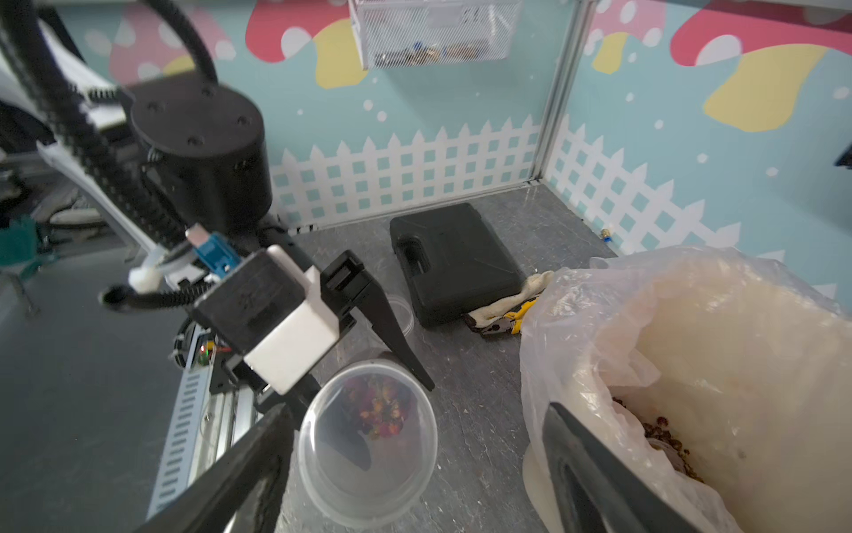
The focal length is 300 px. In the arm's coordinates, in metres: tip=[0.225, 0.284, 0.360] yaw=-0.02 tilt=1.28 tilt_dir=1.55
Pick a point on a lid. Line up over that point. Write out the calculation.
Lid: at (366, 443)
Where the gripper would land: (420, 459)
Error right in the picture: about -0.021 m
Error up in the picture: about 0.004 m
Picture right, in the arm's axes = (cos(yaw), sin(yaw)) = (cos(-0.02), sin(-0.02)) = (1.000, -0.020)
Picture up, in the arm's axes = (-sin(yaw), cos(yaw)) = (0.020, 1.000)
Move = error right * picture right + error up * picture up = -0.021 * (1.000, -0.020) + 0.004 * (0.020, 1.000) = (-0.021, 0.004) m
New position = tip + move = (0.225, 0.284) + (-0.021, 0.004) = (0.204, 0.288) m
Length of the move = sqrt((-0.021)^2 + 0.004^2) = 0.021 m
Lined up before the move (within 0.02 m)? 0.021 >= 0.02, so no
